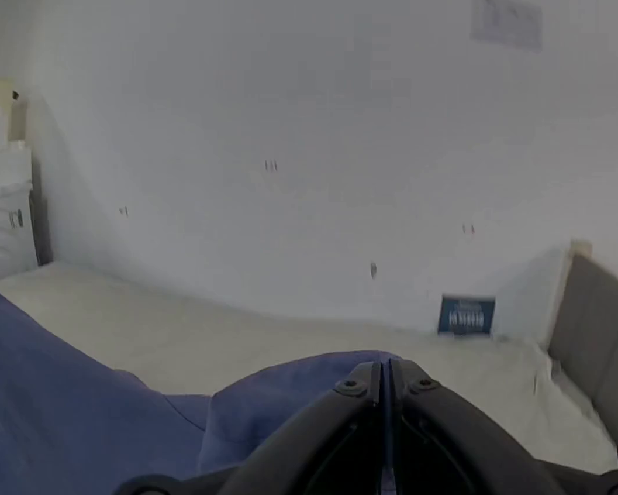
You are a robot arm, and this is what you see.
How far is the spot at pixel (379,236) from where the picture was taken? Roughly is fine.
I'd estimate 98 centimetres.
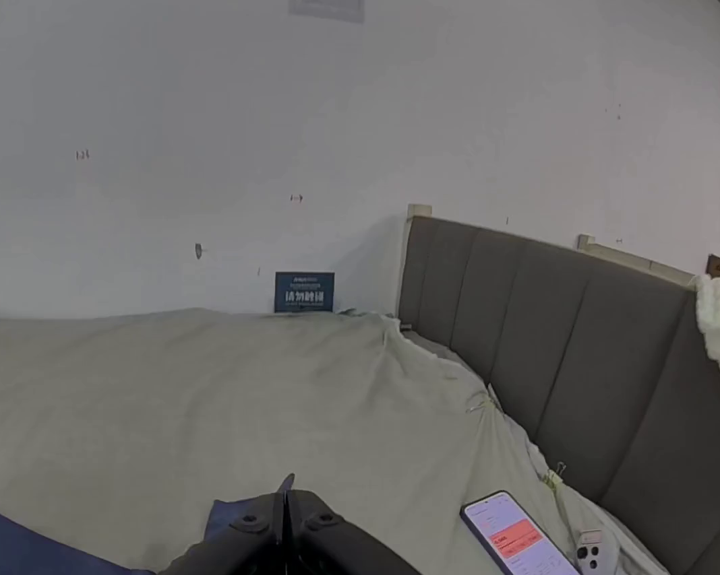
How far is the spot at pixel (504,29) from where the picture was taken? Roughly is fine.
I'd estimate 114 centimetres.
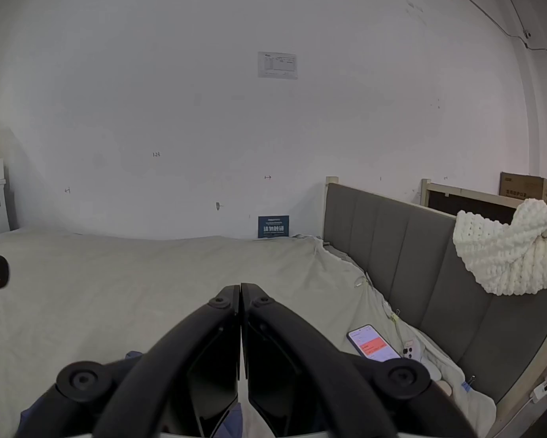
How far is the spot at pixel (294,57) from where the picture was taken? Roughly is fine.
I'd estimate 106 centimetres.
